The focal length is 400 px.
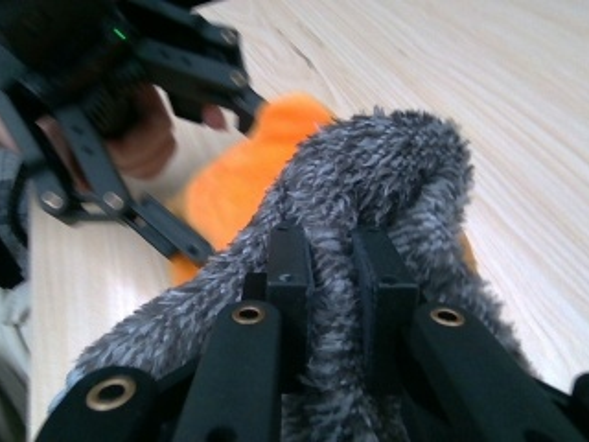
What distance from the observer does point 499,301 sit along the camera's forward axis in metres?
0.21

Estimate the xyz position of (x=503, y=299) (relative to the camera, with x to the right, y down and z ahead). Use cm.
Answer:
(11.1, 4.2, 21.6)

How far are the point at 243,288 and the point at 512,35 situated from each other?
1.327ft

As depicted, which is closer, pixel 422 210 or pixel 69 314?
pixel 422 210

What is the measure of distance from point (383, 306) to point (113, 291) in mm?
217

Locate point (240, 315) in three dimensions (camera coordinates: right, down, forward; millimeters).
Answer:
(-9, 16, 67)

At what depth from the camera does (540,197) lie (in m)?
0.26

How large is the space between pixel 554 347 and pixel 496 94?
0.21m

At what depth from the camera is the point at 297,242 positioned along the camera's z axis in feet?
0.28

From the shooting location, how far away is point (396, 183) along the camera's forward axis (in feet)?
0.29

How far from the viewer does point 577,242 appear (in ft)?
0.76

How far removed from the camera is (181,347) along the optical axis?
79mm

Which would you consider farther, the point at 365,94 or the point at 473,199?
the point at 365,94

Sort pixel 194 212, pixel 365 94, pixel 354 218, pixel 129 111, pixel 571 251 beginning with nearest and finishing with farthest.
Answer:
1. pixel 354 218
2. pixel 194 212
3. pixel 129 111
4. pixel 571 251
5. pixel 365 94

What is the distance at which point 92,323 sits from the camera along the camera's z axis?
231 mm

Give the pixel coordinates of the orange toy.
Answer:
(253, 175)

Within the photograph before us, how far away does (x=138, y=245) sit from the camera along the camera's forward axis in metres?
0.26

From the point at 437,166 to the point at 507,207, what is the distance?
7.40 inches
